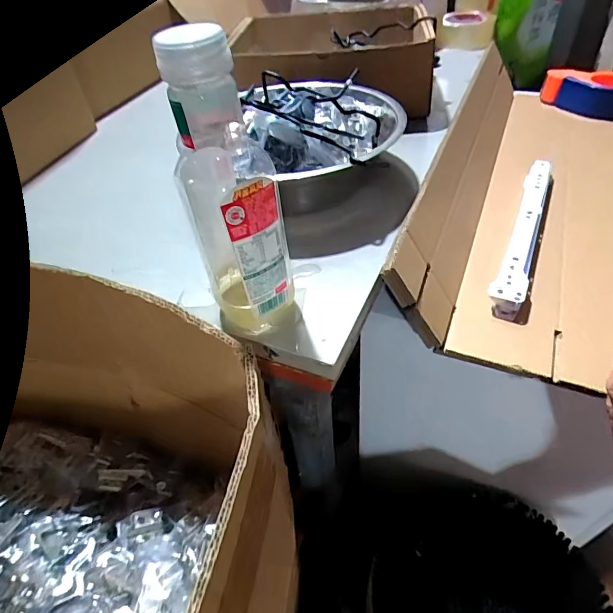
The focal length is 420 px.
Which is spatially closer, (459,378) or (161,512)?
(161,512)

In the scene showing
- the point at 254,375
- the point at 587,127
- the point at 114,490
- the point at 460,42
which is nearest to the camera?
the point at 254,375

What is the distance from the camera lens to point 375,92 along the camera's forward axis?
0.52 metres

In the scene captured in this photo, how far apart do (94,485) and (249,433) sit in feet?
1.22

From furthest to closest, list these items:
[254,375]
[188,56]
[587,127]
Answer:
1. [587,127]
2. [254,375]
3. [188,56]

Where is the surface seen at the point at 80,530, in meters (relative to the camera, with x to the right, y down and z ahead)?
(-0.248, 0.246, 0.461)

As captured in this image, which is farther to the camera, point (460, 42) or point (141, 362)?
point (460, 42)

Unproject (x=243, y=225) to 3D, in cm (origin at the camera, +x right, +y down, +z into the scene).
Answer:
(-4.1, -5.3, 27.7)

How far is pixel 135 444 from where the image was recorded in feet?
1.76

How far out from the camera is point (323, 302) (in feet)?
1.36

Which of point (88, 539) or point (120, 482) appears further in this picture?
point (120, 482)

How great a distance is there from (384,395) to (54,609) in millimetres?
418

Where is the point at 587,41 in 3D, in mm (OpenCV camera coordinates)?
(636, -598, 951)

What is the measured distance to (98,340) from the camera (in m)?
0.46

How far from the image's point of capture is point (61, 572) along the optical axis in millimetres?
429

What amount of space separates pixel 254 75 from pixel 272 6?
2.784 ft

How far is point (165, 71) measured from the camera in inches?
9.03

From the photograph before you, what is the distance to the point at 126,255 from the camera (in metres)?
0.45

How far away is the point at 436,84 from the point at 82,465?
0.79 metres

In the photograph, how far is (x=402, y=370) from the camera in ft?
1.71

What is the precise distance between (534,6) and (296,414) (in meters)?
0.93

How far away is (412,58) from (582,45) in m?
0.67

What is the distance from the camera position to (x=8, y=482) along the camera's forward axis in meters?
0.49
